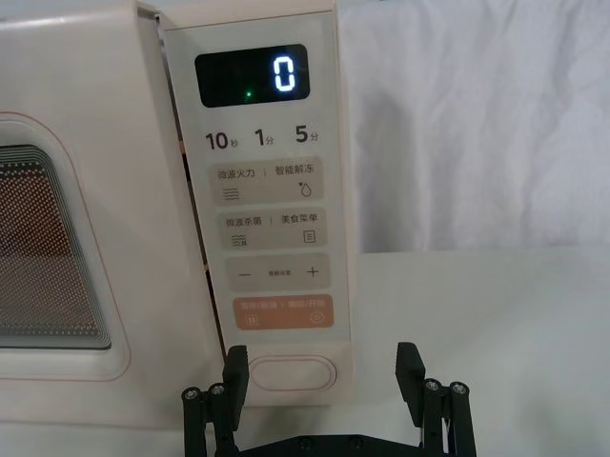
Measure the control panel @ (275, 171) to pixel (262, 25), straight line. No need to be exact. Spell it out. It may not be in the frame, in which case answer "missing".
three inches
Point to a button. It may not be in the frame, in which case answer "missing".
(294, 373)
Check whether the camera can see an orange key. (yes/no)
yes
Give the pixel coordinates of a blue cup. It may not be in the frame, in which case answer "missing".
missing
